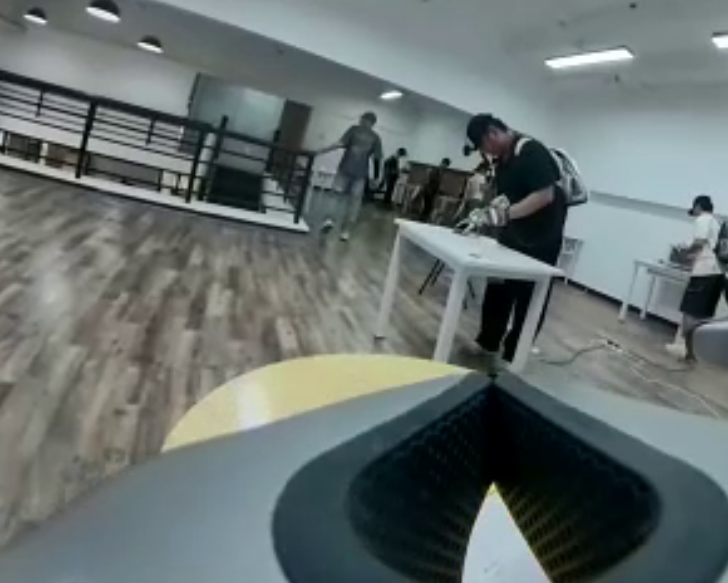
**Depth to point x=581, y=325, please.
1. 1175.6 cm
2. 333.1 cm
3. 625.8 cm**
2

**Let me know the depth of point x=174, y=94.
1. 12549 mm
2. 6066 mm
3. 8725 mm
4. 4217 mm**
2

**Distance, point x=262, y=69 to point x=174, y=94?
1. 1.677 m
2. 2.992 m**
1

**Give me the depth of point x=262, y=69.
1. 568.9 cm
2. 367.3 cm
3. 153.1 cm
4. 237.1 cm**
1

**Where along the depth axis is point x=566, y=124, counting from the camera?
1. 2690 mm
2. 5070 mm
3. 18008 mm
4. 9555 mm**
2

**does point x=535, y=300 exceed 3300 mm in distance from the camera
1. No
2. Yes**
1

